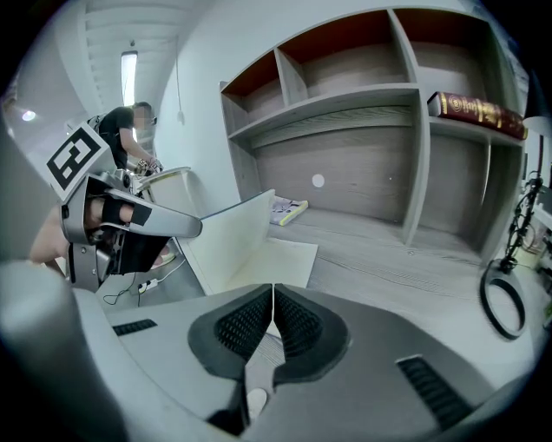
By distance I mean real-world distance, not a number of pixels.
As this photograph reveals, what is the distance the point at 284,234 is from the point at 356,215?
0.266 metres

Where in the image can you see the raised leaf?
(231, 236)

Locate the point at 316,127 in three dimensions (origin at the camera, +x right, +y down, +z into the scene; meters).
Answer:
(0.134, -0.309, 0.368)

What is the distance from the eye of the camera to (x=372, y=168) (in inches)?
13.09

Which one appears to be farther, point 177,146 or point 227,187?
point 177,146

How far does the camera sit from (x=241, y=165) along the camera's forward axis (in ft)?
1.864

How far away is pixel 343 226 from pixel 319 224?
72mm

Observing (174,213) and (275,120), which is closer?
(174,213)

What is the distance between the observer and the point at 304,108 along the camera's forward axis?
0.932ft

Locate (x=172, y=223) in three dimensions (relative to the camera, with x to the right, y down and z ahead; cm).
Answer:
(-10.5, 0.3, 11.3)

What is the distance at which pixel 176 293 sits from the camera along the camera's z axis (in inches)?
26.74

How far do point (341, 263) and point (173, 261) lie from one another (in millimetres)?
1331

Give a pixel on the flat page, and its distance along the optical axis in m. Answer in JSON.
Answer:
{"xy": [280, 262], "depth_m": 0.277}

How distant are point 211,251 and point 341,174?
0.443 metres

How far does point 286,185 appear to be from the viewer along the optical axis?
1.896 feet

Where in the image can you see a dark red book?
[477,113]

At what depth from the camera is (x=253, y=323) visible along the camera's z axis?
0.077m

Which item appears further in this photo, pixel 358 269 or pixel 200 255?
pixel 358 269

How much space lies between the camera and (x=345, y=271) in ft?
0.743

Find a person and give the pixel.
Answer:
(129,130)

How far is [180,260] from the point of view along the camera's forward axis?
3.302 feet
